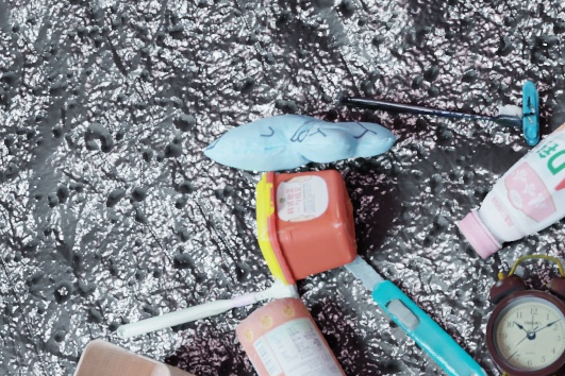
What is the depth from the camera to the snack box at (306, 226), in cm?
87.9
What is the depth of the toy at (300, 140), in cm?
89.4
